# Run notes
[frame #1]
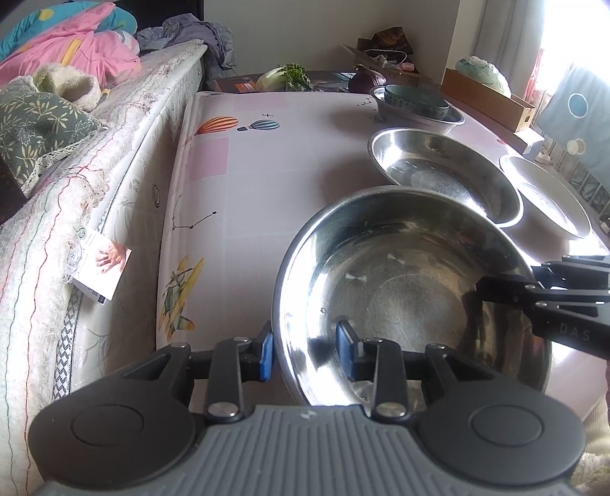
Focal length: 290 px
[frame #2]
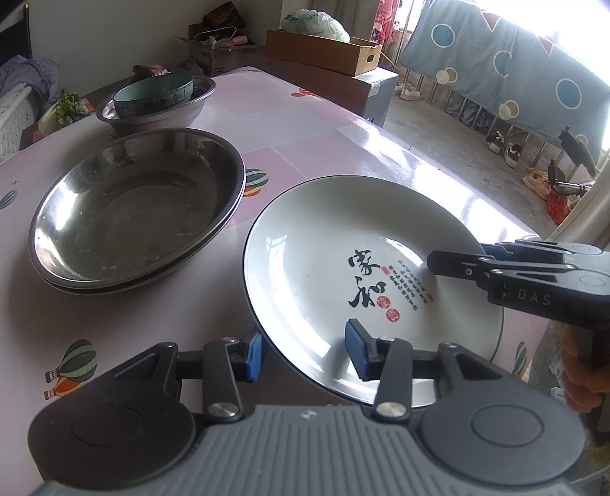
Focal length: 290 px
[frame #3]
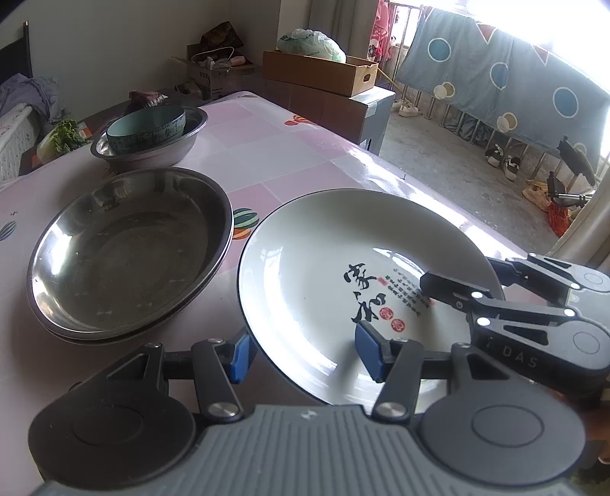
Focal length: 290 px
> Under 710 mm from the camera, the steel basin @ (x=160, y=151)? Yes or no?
Yes.
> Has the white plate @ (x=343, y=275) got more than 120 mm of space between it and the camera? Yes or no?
Yes.
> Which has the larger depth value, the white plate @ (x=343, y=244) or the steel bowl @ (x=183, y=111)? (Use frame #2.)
steel bowl
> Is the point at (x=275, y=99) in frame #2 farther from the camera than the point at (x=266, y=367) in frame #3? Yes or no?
Yes.
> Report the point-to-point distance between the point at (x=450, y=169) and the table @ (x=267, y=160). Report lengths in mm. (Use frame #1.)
241
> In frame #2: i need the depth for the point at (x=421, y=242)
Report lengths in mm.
214
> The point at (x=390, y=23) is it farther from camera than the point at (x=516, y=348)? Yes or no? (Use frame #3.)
Yes.
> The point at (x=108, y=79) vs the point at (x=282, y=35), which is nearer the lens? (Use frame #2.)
point at (x=282, y=35)
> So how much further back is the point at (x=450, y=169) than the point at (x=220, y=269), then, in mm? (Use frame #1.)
121
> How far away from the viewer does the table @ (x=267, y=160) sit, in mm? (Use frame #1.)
319
